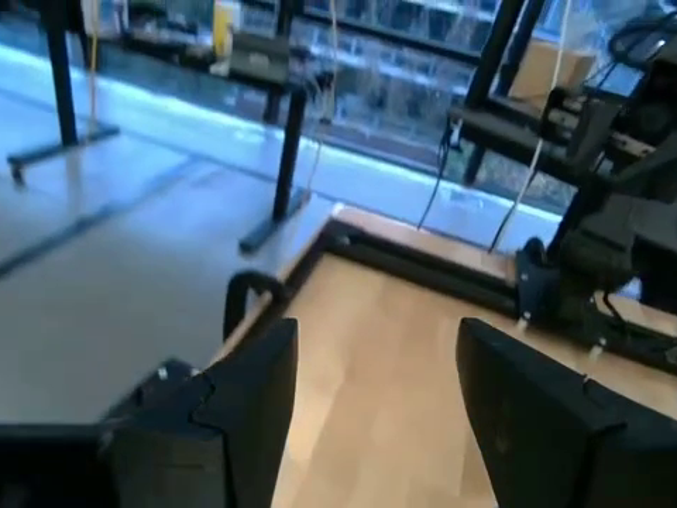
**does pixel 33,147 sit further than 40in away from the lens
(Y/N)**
Y

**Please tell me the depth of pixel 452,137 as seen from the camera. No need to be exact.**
Approximately 116cm.

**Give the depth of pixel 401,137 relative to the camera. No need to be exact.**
Its depth is about 328cm.

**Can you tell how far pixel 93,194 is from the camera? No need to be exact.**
That's 222cm.

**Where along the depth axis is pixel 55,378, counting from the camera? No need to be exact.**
That's 136cm.

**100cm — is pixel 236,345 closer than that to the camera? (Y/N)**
Y

